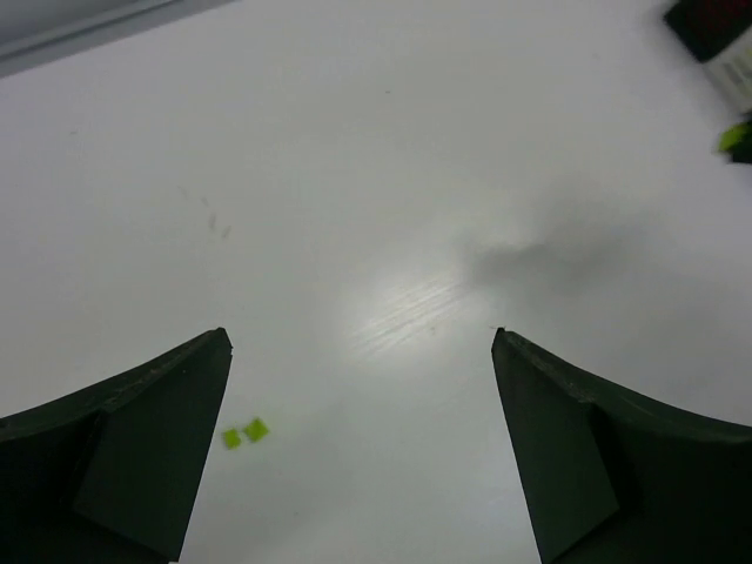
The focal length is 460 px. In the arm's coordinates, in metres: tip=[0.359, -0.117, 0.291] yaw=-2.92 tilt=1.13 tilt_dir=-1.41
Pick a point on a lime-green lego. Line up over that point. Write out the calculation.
Lime-green lego: pixel (256, 429)
Spot straight below the gripper: (334, 380)
Error right in the image ≈ -0.068 m
Error up in the image ≈ -0.041 m
Image right, in the arm's axes = (cos(yaw), sin(yaw)) = (cos(-2.92), sin(-2.92)) = (-0.976, -0.220)
Image up, in the arm's axes = (-sin(yaw), cos(yaw)) = (0.220, -0.976)
Move = error right × image right + error up × image up = -0.068 × (-0.976, -0.220) + (-0.041) × (0.220, -0.976) = (0.057, 0.055) m
Target = tip + move = (0.359, -0.117) + (0.057, 0.055) = (0.416, -0.062) m
Length of the move = √(0.057² + 0.055²) = 0.079 m
Lined up to begin with (within 0.02 m)? 0.079 ≥ 0.02, so no
